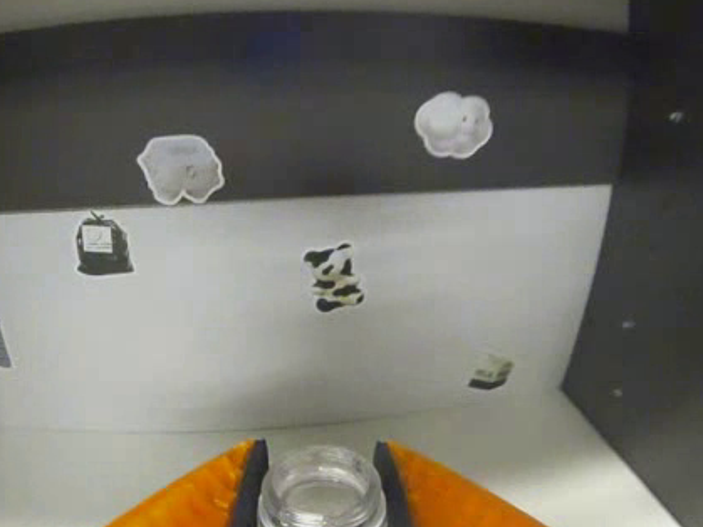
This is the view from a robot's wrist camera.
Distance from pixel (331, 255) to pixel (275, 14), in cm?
16.1 centimetres
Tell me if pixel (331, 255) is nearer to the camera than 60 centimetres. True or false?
True
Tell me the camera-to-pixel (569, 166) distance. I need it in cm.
32.3 centimetres
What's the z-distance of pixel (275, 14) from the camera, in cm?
24.6 centimetres
